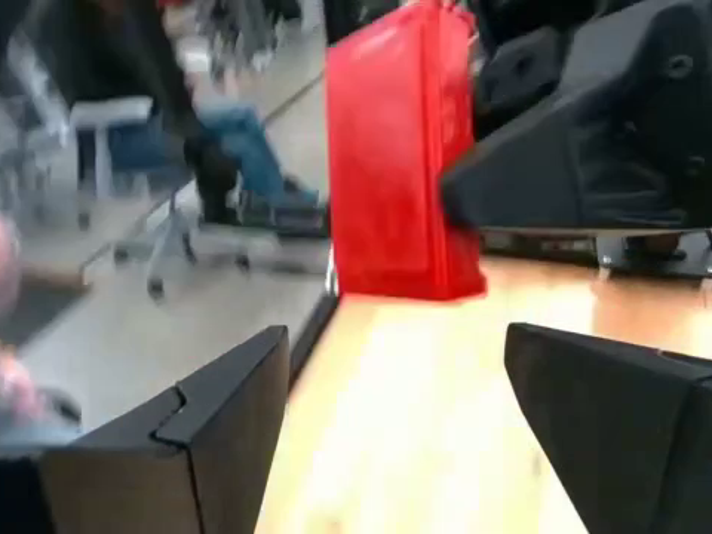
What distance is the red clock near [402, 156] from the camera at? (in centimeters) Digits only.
10

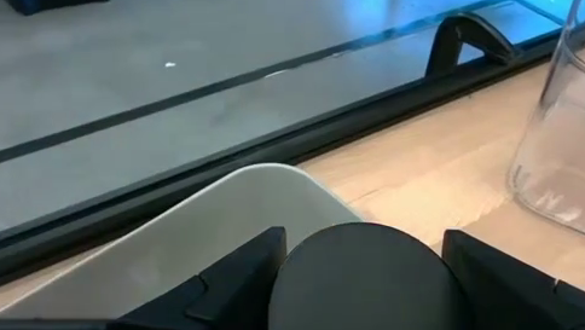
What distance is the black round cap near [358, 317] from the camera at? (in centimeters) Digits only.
8

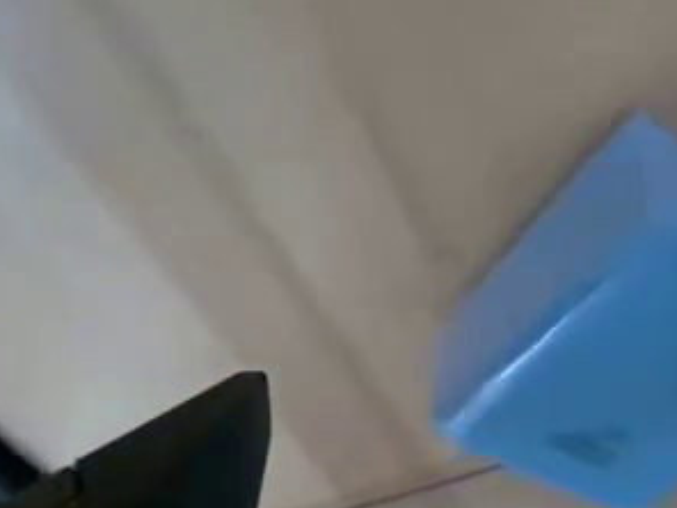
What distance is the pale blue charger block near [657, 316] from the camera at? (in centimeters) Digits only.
10

